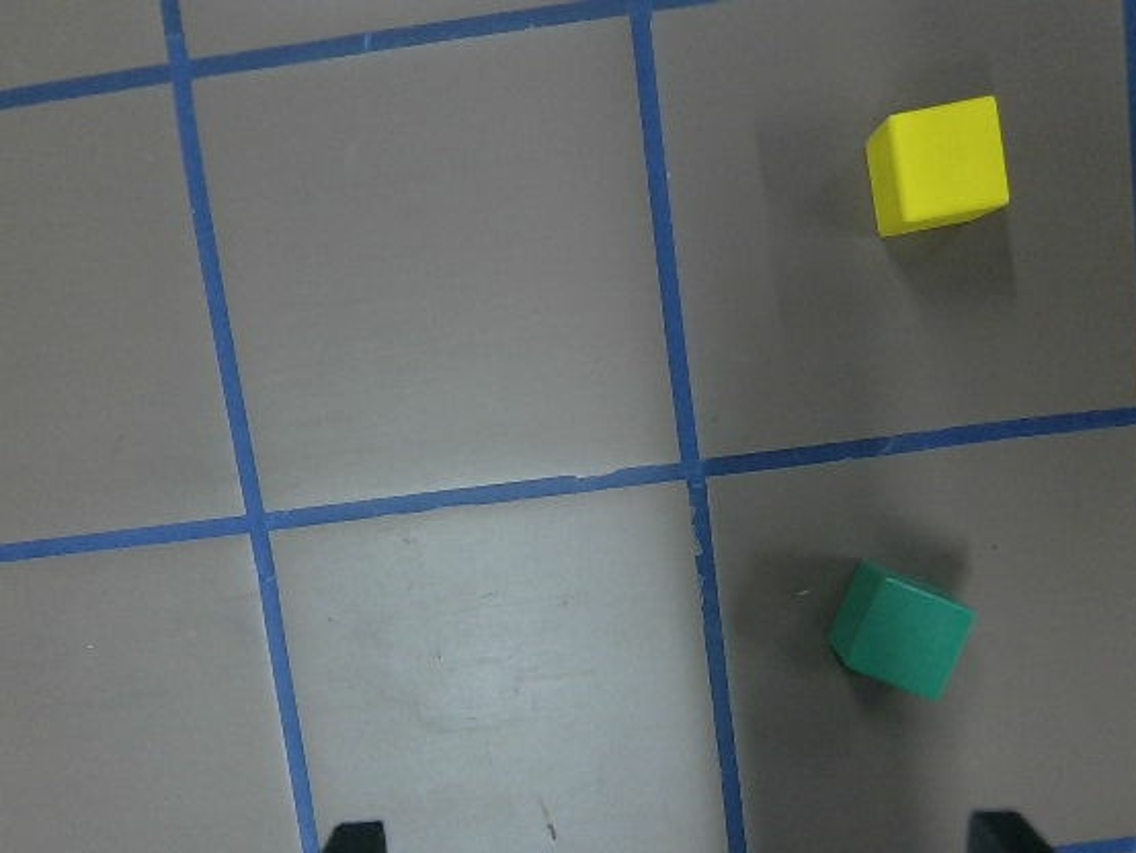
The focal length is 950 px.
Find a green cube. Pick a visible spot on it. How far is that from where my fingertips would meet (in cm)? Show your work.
Where the fingertips would meet: at (669, 836), depth ~ 16.0 cm
Green cube: at (899, 630), depth ~ 46.3 cm
Forward = object depth - fingertip depth = 46.3 - 16.0 = 30.3 cm
Right of the fingertips ~ 13.5 cm
Down from the fingertips ~ 0.8 cm
Distance = sqrt(forward**2 + right**2 + down**2) = sqrt(30.3**2 + 13.5**2 + 0.8**2) = 33.2 cm
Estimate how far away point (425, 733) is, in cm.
53.4
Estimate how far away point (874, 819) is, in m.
0.531
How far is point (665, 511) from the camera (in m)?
0.513
